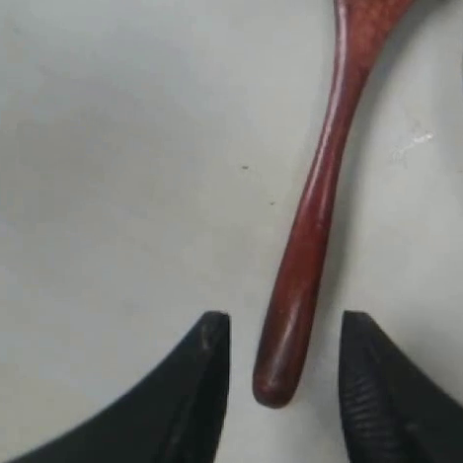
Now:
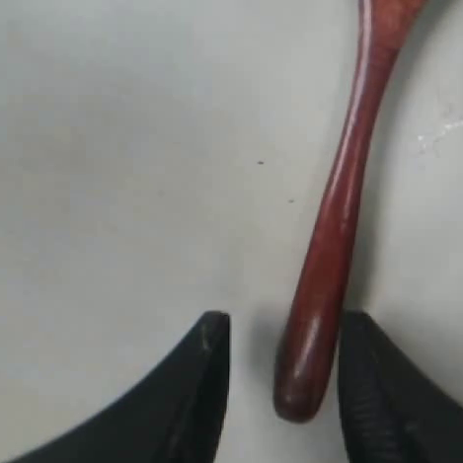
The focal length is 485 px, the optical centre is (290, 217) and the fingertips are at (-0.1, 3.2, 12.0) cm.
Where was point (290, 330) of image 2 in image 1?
[269, 322]
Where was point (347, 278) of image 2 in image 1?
[320, 275]
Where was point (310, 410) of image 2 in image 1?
[286, 395]
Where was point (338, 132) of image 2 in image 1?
[315, 142]
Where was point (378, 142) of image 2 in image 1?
[352, 153]
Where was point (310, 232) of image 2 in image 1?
[288, 231]
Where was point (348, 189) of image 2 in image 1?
[324, 192]
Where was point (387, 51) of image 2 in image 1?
[360, 70]
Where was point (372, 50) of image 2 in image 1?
[347, 69]
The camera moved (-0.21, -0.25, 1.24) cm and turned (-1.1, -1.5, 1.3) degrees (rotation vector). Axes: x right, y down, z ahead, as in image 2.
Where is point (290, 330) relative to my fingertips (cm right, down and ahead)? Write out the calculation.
Match in image 1: (269, 322)
Lens distortion: small
Corrected for the turn = (269, 322) rotated by (1.1, 1.5, -1.3) degrees = (284, 313)
Shift in y = 313 − 330 = -17 px
Pixels from centre = 313 − 217 = 96 px
Depth = (focal length × move down − pixels from centre × move ahead) / shift = (485 × (-0.25) − 96 × 1.24) / (-17) = (-121.25 − 119.04) / (-17) = -240.29 / (-17) = 14.1 cm
Right of the camera = (x − centre x) × depth / focal length = (290 − 290) × 14.1 / 485 = 0.0 cm
Down from the camera = (y − centre y) × depth / focal length = (330 − 217) × 14.1 / 485 = 3.3 cm
From the fingertips = (right, down, depth) − fingertips = (0.0, 3.3, 14.1) − (-0.1, 3.2, 12.0) = (0.1, 0.1, 2.1) cm
If I closed now, would that point be between the fingertips? no
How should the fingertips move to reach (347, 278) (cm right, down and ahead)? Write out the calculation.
Match in image 1: (320, 275)
Lens distortion: small
Corrected for the turn = (320, 275) rotated by (1.1, 1.5, -1.3) degrees = (334, 265)
Shift in x = 334 − 347 = -13 px
Pixels from centre = 334 − 290 = 44 px
Depth = (focal length × move right − pixels from centre × move ahead) / shift = (485 × (-0.21) − 44 × 1.24) / (-13) = (-101.85 − 54.56) / (-13) = -156.41 / (-13) = 12.0 cm
Right of the camera = (x − centre x) × depth / focal length = (347 − 290) × 12.0 / 485 = 1.4 cm
Down from the camera = (y − centre y) × depth / focal length = (278 − 217) × 12.0 / 485 = 1.5 cm
From the fingertips = (right, down, depth) − fingertips = (1.4, 1.5, 12.0) − (-0.1, 3.2, 12.0) = (1.5, -1.7, 0.0) cm
If I closed now, would that point be between the fingertips? maybe
